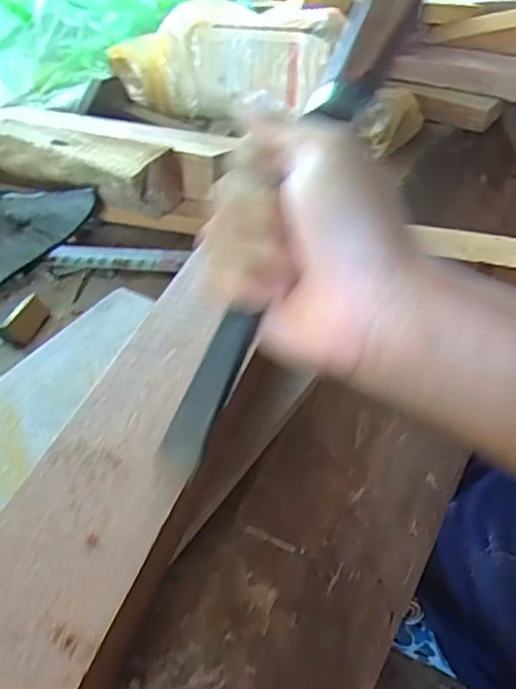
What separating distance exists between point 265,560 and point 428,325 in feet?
0.455

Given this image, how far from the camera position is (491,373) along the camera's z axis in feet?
0.770

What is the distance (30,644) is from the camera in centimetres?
19.5

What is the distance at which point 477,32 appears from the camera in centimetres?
59.2

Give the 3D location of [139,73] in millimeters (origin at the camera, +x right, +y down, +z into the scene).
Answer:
(-117, -267, 585)

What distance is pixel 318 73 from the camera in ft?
1.713

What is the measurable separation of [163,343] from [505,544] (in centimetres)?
31.7

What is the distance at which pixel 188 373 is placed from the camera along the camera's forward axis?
0.278 meters

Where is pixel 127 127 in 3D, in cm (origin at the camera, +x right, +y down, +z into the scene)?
(-11.7, -19.4, 53.2)

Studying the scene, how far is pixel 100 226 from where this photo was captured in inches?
19.18

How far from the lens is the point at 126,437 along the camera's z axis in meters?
0.256

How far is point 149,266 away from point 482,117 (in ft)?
1.186

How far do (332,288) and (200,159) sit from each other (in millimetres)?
259

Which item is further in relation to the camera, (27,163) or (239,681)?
(27,163)

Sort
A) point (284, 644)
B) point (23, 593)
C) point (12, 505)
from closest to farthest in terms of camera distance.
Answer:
point (23, 593)
point (12, 505)
point (284, 644)

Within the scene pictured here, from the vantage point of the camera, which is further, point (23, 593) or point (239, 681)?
point (239, 681)

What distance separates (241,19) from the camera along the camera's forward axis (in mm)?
532

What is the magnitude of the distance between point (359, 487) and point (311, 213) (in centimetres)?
18.0

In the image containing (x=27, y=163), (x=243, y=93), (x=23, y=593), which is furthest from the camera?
(x=243, y=93)

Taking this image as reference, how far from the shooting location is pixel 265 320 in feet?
0.813

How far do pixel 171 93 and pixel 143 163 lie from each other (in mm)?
199

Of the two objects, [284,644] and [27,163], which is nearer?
[284,644]

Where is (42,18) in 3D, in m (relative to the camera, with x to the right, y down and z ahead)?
(-0.251, -0.380, 0.690)
